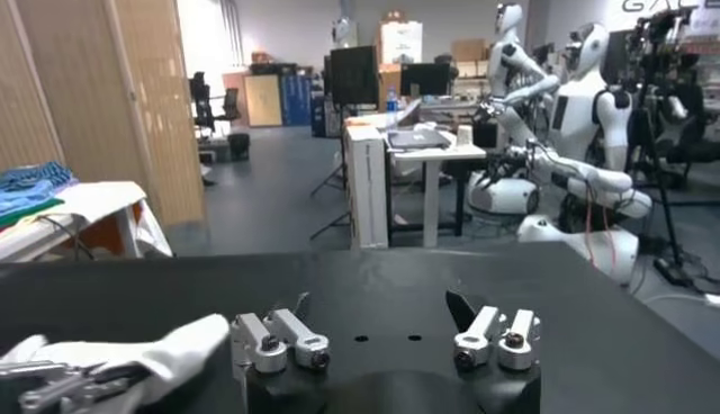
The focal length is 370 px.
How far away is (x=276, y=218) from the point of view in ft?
10.133

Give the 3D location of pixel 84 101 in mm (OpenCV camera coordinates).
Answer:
(-1534, -613, 2026)

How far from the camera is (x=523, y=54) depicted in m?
2.472

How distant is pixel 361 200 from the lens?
1.418 meters

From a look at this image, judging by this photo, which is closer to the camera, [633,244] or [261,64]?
[633,244]

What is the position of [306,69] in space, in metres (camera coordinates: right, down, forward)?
(-1.010, -2.604, 6.700)

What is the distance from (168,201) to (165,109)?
596 millimetres

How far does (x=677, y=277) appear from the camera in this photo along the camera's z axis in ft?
6.386

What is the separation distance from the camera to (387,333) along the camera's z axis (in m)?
0.495

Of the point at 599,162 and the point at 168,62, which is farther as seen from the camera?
the point at 168,62

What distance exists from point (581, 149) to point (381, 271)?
62.29 inches

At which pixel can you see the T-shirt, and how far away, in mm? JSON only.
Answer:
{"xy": [169, 347], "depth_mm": 372}

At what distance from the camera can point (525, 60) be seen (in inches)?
97.03

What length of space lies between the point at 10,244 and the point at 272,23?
6585 mm

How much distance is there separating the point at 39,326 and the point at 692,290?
8.467 ft

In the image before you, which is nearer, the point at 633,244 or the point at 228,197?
the point at 633,244

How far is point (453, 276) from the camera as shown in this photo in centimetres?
62.0

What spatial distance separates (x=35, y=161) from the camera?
2082mm
